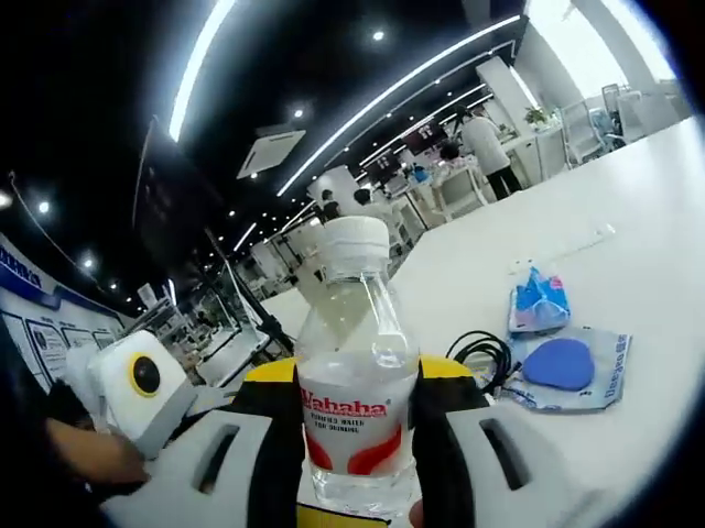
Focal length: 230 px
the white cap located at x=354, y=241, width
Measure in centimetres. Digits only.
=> 3.0
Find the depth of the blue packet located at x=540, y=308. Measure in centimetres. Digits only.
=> 24.9
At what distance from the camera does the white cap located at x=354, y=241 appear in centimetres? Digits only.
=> 9.7
